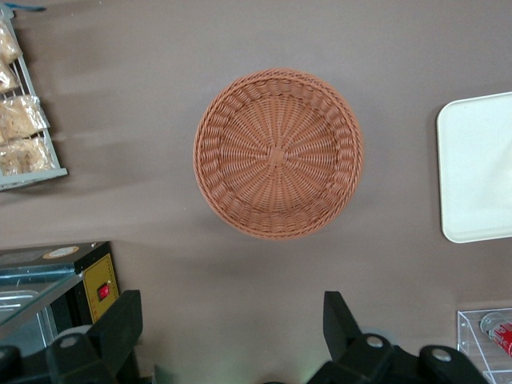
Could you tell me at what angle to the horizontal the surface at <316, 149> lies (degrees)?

1

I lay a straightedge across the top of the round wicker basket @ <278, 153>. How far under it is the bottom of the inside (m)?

0.046

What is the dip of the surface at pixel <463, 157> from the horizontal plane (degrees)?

0

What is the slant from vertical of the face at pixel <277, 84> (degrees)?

28

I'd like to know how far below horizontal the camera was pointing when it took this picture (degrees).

79

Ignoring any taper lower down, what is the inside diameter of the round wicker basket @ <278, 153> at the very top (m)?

0.273

